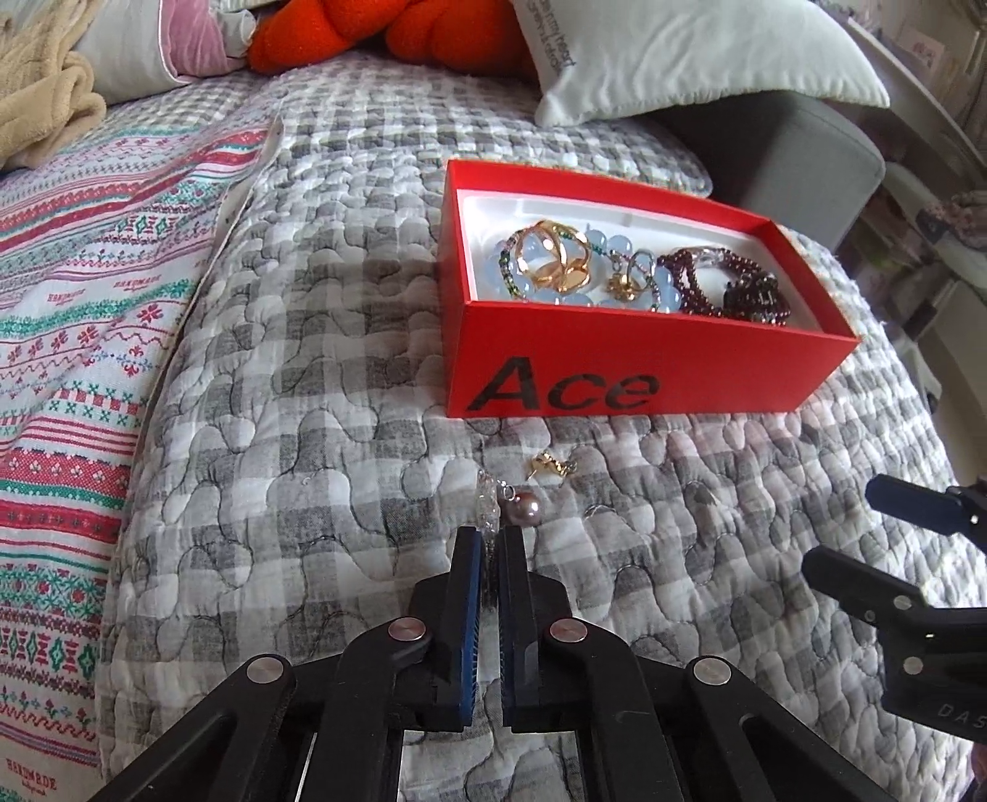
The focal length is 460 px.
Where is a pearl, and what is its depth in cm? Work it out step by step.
Pixel: (522, 511)
Edges: (502, 509), (540, 507)
Size in pixels = sqrt((540 - 502)^2 + (509 - 507)^2) = 38 px
Physical size: about 1.3 cm
Distance from the camera = focal length * physical size / size in pixels = 460 * 1.3 / 38 = 15.7 cm
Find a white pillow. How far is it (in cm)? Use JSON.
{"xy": [608, 60], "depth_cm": 32.4}
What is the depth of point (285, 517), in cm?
13.4
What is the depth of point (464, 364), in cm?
14.4
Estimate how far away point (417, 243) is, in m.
0.22
